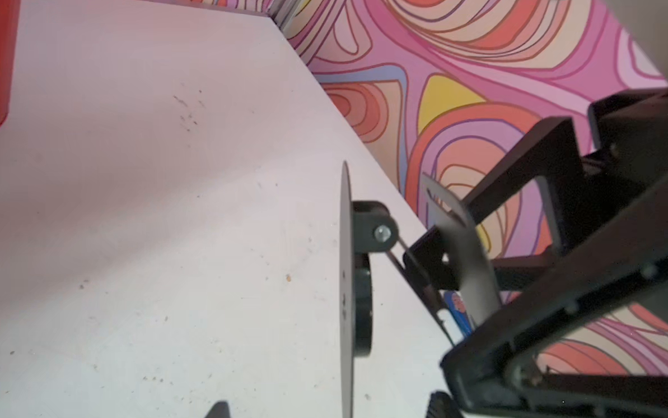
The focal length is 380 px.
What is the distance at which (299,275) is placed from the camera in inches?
15.84

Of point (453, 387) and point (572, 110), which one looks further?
point (572, 110)

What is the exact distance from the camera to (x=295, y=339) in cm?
35.8

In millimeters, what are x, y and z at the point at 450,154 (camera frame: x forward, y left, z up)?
(645, -195, 85)

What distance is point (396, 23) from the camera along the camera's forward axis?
2.081 feet

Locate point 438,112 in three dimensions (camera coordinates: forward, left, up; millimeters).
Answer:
(637, -172, 151)

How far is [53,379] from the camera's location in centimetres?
22.5

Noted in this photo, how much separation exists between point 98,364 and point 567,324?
0.27m

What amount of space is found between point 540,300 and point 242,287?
0.973ft

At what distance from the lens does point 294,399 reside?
1.065ft

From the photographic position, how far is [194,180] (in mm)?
377

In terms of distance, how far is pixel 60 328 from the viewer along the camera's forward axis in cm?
24.0

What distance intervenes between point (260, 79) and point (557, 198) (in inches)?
18.85

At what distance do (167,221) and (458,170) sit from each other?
0.48 m

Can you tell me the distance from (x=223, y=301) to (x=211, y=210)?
9.0 centimetres

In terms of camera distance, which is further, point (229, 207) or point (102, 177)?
point (229, 207)

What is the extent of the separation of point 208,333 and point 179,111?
0.24m

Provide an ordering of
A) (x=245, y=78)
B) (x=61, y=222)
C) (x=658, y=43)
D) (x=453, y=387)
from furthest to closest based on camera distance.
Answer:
(x=245, y=78) → (x=61, y=222) → (x=658, y=43) → (x=453, y=387)

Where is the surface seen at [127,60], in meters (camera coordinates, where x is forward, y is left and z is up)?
(0.404, 0.228, 0.153)

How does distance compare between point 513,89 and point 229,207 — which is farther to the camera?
point 513,89

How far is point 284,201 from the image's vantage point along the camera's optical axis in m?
0.45

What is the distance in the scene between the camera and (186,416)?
0.26 metres

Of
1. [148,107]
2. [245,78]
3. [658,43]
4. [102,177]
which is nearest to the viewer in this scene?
[658,43]
